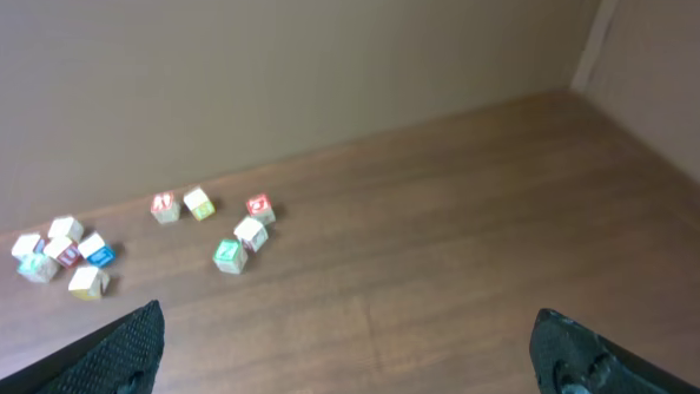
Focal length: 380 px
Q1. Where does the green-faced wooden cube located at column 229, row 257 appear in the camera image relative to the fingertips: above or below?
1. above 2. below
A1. 1

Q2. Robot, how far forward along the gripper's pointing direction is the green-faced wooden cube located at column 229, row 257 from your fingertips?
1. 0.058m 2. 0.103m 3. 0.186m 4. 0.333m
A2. 4

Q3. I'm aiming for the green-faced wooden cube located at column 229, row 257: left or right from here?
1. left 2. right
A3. 1

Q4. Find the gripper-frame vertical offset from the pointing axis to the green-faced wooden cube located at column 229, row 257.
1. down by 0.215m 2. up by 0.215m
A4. 1

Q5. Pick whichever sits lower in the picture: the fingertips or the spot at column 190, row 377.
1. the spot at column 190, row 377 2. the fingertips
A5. 1

